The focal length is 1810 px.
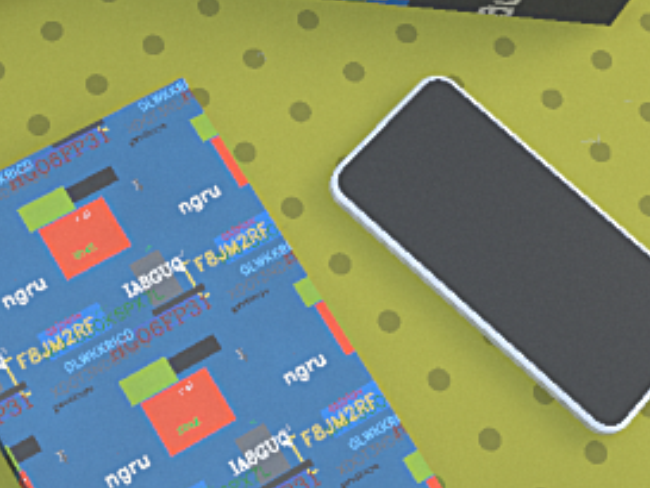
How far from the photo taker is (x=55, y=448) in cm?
67.8

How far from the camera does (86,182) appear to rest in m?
0.71

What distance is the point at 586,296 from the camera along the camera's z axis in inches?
29.45

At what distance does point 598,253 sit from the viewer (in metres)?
0.76

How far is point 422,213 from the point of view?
0.75m

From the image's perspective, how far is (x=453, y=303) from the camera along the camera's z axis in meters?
0.74

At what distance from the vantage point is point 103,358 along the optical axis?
2.269 ft
